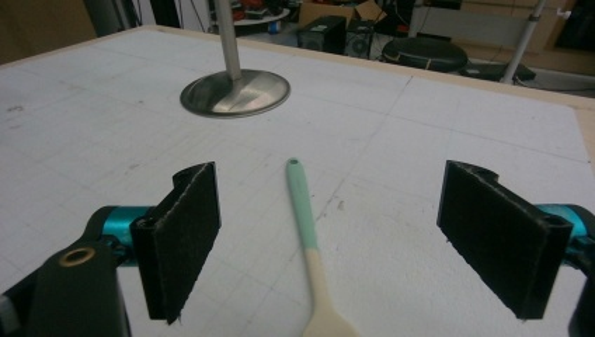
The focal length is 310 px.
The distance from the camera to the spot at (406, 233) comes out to 226 mm.
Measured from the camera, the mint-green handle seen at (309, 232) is 225 mm away.
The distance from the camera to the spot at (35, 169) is 290 mm.
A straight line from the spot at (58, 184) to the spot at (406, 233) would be 302 mm long.
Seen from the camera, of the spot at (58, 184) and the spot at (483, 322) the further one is the spot at (58, 184).
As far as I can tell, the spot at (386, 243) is 220 mm from the camera.
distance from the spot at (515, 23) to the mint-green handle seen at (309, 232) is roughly 1983 mm
